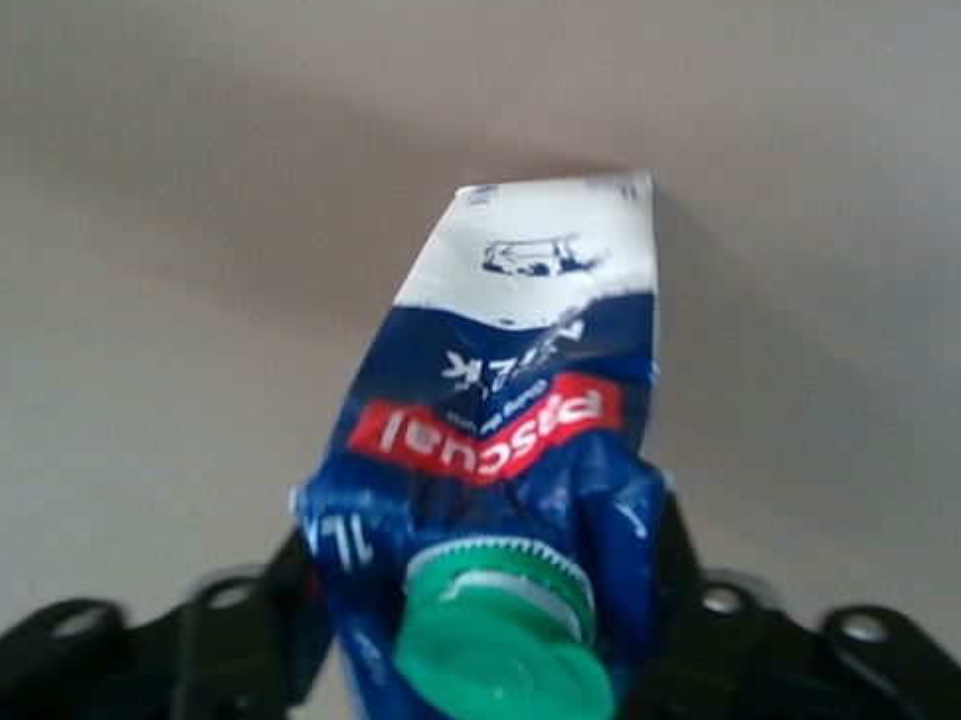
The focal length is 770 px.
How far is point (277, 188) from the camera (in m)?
0.300
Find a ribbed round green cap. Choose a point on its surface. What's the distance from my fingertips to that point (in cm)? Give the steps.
Where the fingertips would meet: at (504, 529), depth ~ 16.4 cm
Ribbed round green cap: at (505, 655), depth ~ 11.8 cm
Forward = object depth - fingertip depth = 11.8 - 16.4 = -4.6 cm
Right of the fingertips ~ 0.3 cm
Down from the fingertips ~ 0.3 cm
Distance = sqrt(forward**2 + right**2 + down**2) = sqrt((-4.6)**2 + 0.3**2 + 0.3**2) = 4.6 cm
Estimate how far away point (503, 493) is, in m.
0.138
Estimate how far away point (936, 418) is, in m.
0.316
